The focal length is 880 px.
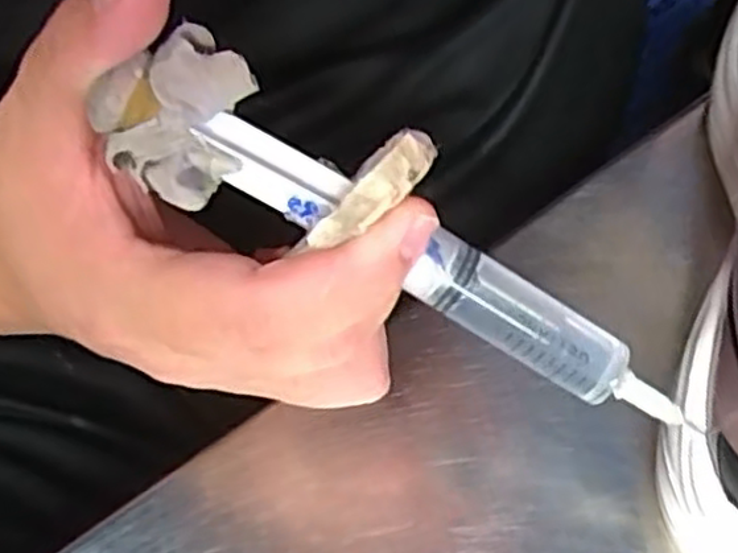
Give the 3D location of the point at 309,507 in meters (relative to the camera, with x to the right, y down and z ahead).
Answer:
(-0.017, 0.068, 0.258)

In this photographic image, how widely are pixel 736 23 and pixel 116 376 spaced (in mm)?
293

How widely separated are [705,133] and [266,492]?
185 mm

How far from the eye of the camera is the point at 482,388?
0.260m

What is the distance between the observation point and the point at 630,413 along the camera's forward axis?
0.819 feet

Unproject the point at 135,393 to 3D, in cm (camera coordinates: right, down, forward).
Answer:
(-10.4, 5.3, 40.2)

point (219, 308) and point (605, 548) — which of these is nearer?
point (219, 308)

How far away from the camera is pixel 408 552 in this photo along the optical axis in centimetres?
24.5

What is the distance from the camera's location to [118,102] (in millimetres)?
188

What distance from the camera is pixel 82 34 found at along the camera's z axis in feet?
0.598

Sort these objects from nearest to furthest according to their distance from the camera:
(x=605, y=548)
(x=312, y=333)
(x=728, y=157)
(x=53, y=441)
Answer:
(x=312, y=333) → (x=605, y=548) → (x=728, y=157) → (x=53, y=441)

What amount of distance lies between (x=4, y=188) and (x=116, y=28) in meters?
0.056

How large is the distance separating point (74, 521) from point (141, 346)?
184mm

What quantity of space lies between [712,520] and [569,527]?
45 mm

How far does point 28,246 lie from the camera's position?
21.2 centimetres

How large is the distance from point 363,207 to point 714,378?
99 millimetres

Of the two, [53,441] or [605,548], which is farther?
[53,441]

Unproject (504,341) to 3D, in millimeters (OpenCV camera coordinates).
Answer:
(31, 15, 198)

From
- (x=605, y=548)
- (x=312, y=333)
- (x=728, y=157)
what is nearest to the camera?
(x=312, y=333)

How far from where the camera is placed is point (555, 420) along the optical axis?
0.252 metres

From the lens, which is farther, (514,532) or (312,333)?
(514,532)

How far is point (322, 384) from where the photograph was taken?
0.741 feet

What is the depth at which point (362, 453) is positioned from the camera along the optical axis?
0.264 m
